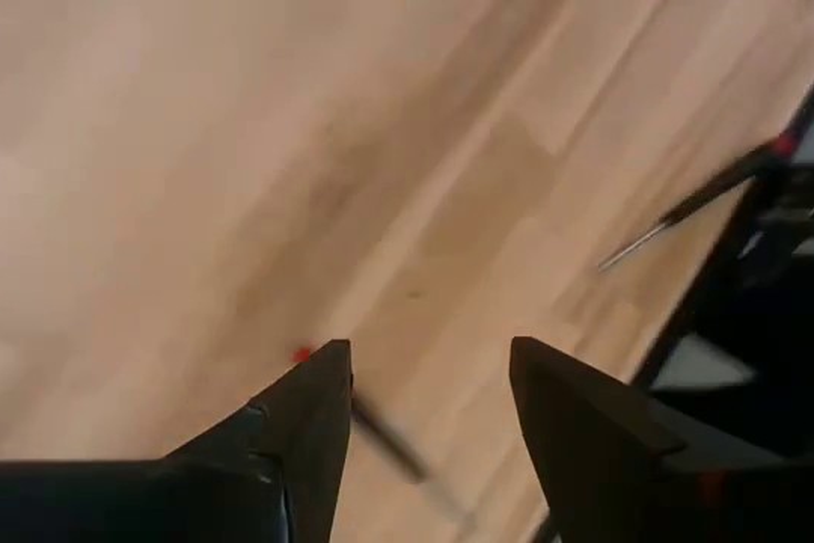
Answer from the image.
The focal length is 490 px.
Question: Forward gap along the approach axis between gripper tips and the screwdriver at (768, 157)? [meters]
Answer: Looks like 0.250 meters.

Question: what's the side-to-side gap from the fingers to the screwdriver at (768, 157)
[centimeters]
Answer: I'd say 25.6 centimeters to the right.

